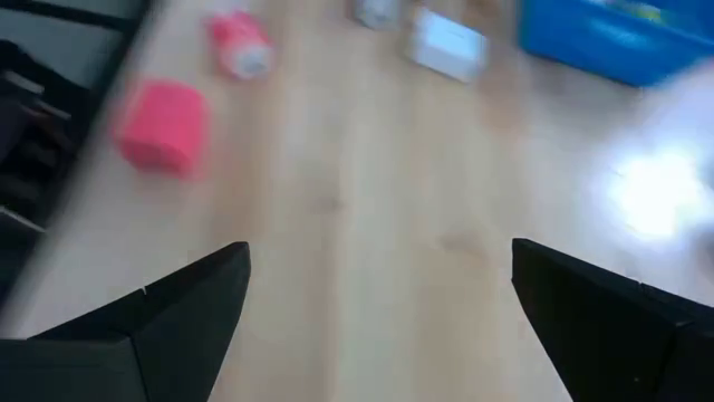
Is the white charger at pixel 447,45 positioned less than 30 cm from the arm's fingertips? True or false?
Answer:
true
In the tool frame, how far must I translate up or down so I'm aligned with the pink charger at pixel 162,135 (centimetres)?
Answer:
2.2 cm up
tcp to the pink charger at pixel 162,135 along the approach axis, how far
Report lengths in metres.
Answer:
roughly 0.081 m
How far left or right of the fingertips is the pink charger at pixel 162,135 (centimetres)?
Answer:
10.6 cm left
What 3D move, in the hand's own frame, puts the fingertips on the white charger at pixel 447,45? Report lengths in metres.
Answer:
0.056 m right, 0.067 m up, 0.188 m forward
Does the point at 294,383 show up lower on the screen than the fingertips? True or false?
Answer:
true
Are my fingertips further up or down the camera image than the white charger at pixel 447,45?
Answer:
down
